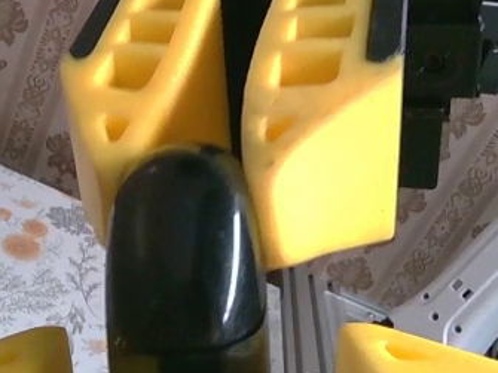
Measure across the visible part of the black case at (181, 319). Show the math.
True size ~ 2.0 cm
Edges: (105, 324), (266, 315)
Size in the image = sqrt((266 - 105)**2 + (324 - 315)**2) = 161 px
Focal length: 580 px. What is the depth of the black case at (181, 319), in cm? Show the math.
Distance from the camera = focal length * true size / size in the image = 580 * 2.0 / 161 = 7.2 cm
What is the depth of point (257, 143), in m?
0.088
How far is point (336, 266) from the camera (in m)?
0.797
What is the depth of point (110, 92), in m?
0.105
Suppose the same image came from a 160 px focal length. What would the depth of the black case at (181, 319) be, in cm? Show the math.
Distance from the camera = focal length * true size / size in the image = 160 * 2.0 / 161 = 2.0 cm
